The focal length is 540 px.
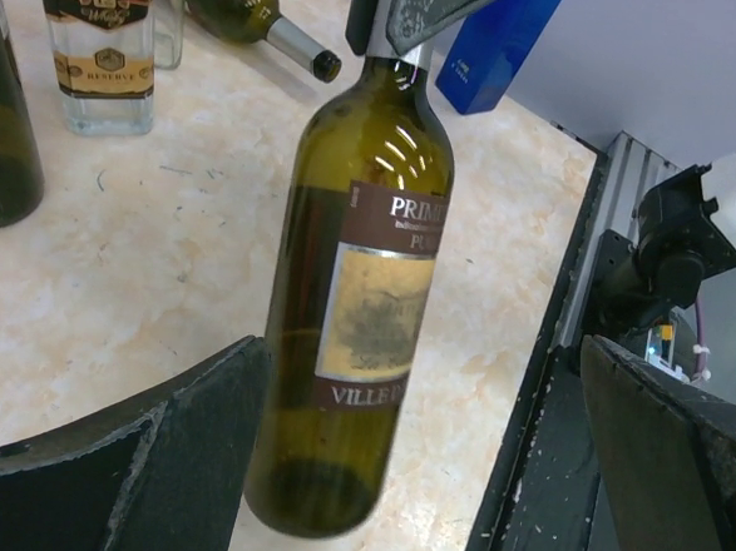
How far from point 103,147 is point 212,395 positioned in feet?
1.301

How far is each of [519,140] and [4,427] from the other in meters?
0.548

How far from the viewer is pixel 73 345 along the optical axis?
35.6 centimetres

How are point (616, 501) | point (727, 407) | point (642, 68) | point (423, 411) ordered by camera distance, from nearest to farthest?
1. point (727, 407)
2. point (616, 501)
3. point (423, 411)
4. point (642, 68)

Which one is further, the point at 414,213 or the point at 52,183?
the point at 52,183

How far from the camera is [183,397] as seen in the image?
102 mm

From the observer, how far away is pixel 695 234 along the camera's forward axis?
15.30 inches

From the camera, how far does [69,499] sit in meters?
0.069

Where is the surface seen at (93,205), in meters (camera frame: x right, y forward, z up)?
(-0.198, 0.414, 0.050)

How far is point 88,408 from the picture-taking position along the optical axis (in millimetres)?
337

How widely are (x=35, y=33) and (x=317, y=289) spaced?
42.5 centimetres

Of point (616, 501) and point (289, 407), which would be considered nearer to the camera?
point (616, 501)

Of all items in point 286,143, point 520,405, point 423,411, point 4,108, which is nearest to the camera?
point 4,108

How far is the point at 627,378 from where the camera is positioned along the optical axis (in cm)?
11.1

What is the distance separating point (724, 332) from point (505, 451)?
325 mm

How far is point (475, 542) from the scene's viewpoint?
0.358 metres

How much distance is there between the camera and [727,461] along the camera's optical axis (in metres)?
0.073

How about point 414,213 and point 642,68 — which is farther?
point 642,68

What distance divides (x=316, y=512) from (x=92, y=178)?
311 millimetres

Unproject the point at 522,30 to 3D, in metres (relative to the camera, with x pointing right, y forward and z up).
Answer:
(0.159, 0.543, 0.252)

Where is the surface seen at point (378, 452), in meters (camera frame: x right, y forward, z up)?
(0.005, 0.257, -0.084)

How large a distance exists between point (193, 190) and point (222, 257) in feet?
0.220

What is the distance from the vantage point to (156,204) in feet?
1.414
